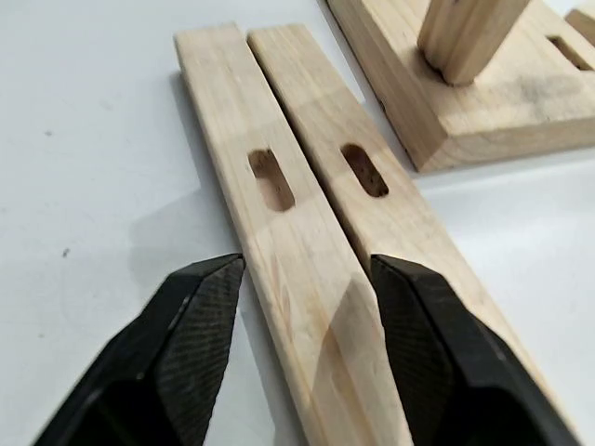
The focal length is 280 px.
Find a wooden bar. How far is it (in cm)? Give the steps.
Position in the image: (314, 292)
Edge pixels: (245, 255), (338, 223)
Size in the image = √((338 - 245)² + (255 - 223)²) = 98 px
True size ≈ 3.6 cm
Depth = focal length · true size / size in the image = 280 · 3.6 / 98 = 10.3 cm
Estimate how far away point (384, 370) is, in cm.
8.3
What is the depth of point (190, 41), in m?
0.144
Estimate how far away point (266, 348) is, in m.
0.100
